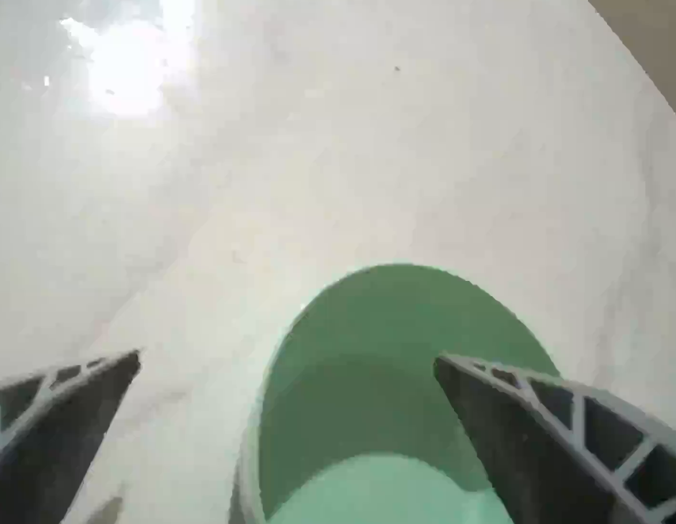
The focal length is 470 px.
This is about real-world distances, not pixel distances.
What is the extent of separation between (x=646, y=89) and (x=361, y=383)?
0.66 metres

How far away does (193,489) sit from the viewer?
13.5 centimetres

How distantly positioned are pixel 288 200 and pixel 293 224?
0.039 feet

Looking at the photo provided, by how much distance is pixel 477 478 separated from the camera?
17.8 centimetres

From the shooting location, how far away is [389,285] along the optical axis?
0.506ft

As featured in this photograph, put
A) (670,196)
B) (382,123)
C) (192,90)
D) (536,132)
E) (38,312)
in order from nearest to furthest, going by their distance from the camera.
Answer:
1. (38,312)
2. (192,90)
3. (382,123)
4. (536,132)
5. (670,196)

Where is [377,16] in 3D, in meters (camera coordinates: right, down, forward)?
(0.031, -0.178, 0.324)

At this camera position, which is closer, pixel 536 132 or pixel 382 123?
pixel 382 123

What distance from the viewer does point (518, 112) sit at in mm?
357

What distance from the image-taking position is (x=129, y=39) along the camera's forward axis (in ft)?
0.66

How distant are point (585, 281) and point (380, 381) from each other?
0.594ft

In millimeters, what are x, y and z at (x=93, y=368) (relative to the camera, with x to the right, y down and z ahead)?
(-49, 22, 89)

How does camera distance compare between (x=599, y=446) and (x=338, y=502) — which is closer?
(x=599, y=446)

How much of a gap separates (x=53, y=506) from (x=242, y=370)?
8.6 cm

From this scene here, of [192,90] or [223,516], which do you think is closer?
[223,516]

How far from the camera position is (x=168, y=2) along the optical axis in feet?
0.74

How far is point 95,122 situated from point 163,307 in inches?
3.26

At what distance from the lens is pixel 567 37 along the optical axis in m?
0.53

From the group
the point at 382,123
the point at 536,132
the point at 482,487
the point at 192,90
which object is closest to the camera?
the point at 482,487

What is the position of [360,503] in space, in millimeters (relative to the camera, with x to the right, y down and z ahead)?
(8, 80, 154)

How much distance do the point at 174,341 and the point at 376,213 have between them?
117 mm

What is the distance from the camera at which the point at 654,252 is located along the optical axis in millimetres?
362

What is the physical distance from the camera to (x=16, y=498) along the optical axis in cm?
6.4
